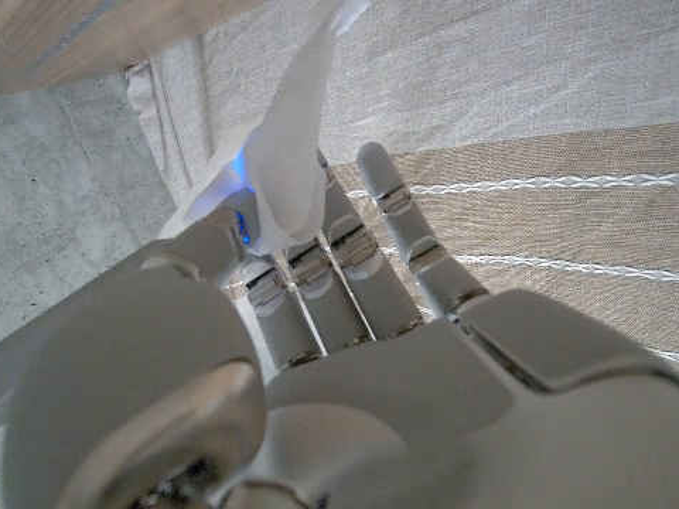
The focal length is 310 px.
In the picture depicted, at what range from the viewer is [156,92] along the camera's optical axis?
72.0cm

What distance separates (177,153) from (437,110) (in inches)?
25.71

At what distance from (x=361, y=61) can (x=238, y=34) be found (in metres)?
0.238

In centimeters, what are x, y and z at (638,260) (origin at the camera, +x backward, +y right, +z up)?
(-41.0, 35.5, -0.8)

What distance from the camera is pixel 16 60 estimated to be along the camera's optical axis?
0.384 metres

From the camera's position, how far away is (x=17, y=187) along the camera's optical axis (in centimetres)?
61.3

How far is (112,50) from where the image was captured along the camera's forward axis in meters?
0.494

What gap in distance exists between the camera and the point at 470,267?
0.523m

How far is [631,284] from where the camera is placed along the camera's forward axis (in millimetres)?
424

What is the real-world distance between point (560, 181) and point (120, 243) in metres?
0.940

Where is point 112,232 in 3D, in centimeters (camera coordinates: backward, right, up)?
(-77.7, -59.7, 5.3)

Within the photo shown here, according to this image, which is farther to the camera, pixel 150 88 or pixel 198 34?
pixel 150 88

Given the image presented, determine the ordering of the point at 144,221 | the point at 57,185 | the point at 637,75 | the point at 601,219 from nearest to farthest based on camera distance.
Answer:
the point at 637,75
the point at 601,219
the point at 57,185
the point at 144,221

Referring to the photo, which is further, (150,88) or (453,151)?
(150,88)

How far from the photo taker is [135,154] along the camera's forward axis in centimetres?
80.4

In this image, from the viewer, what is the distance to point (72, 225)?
2.302 feet

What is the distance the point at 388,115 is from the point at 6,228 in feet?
2.604

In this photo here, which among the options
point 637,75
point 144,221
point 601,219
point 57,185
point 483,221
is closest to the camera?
point 637,75

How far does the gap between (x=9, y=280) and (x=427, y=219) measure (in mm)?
859

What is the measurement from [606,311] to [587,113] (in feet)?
0.799

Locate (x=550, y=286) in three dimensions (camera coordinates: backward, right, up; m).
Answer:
(-0.475, 0.298, -0.042)

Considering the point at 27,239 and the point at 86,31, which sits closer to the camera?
the point at 86,31

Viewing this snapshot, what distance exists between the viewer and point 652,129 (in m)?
0.352
